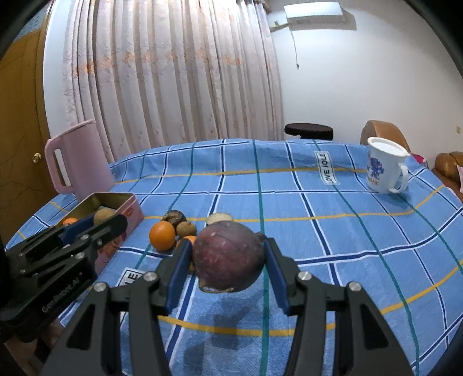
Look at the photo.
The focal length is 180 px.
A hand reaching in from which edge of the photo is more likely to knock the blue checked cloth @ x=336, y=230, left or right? Right.
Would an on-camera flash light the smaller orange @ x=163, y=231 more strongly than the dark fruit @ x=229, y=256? No.
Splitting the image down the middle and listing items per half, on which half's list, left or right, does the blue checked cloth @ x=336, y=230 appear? Right.
